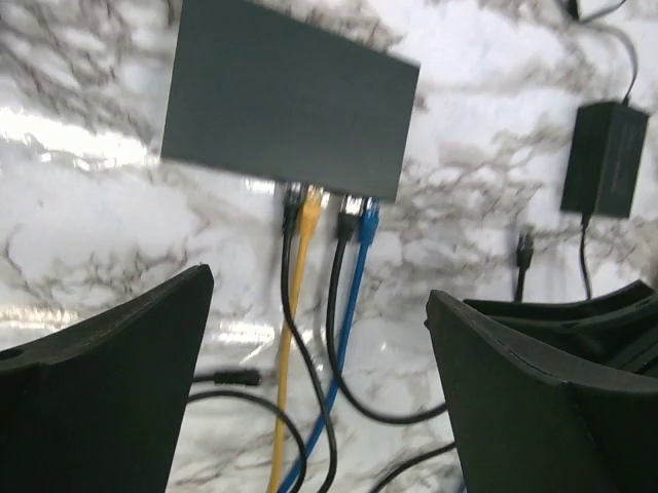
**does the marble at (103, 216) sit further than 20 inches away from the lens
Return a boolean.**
false

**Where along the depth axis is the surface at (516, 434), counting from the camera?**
about 3.2 inches

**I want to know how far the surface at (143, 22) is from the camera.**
about 9.1 inches

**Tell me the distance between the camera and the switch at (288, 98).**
about 9.7 inches

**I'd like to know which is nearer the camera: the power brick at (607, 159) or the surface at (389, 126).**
the surface at (389, 126)

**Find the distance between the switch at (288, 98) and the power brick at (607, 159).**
about 11.9 inches

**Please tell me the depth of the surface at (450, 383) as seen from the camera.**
about 4.9 inches

